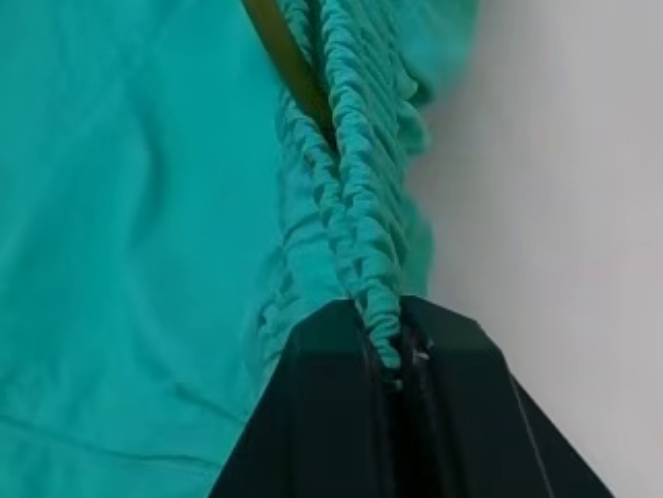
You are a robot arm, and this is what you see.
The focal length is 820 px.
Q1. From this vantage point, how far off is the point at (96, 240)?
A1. 8.0 inches

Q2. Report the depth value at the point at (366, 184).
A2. 3.7 inches

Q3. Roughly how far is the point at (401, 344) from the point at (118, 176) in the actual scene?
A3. 5.7 inches

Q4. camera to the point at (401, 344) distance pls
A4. 3.3 inches

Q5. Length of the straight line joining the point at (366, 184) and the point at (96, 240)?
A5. 5.0 inches

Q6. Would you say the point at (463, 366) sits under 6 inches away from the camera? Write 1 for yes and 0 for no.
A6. 1

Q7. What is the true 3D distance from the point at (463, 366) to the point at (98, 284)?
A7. 5.6 inches

